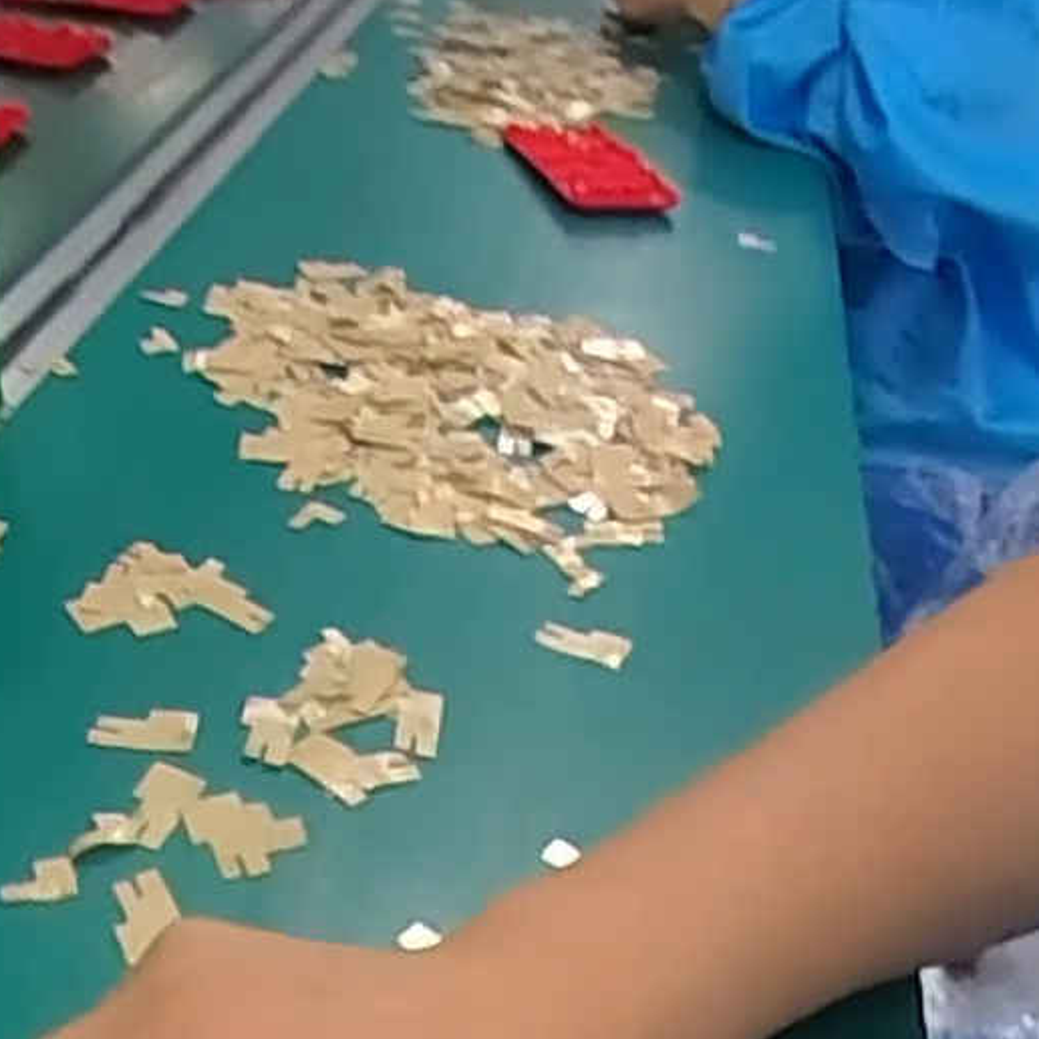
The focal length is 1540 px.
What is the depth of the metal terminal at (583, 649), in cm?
47.0
